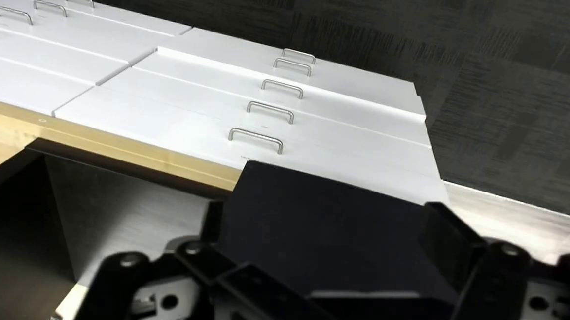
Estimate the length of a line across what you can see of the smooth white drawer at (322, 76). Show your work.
Physical size ≈ 75.7 cm
Edges: (174, 39), (421, 101)
Size in pixels = √((421 − 174)² + (101 − 39)²) = 255 px
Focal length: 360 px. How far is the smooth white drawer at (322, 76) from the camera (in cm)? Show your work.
Distance from the camera = focal length × physical size ÷ size in pixels = 360 × 75.7 ÷ 255 = 106.9 cm
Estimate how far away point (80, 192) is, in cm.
66.8
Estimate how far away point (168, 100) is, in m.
0.802
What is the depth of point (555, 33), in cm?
110.7
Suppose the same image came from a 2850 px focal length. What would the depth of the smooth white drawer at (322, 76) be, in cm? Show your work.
Distance from the camera = focal length × physical size ÷ size in pixels = 2850 × 75.7 ÷ 255 = 846.1 cm
